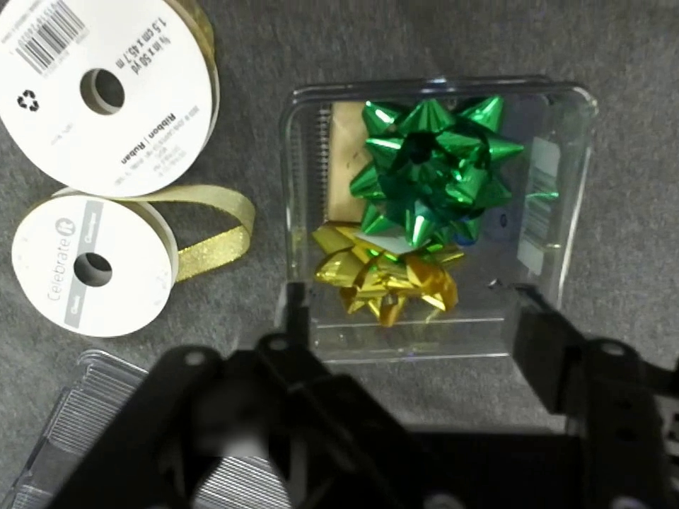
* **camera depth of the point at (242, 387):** 112 mm
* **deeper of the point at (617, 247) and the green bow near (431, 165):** the point at (617, 247)
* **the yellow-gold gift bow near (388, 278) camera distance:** 210 mm
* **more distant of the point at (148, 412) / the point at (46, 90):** the point at (46, 90)
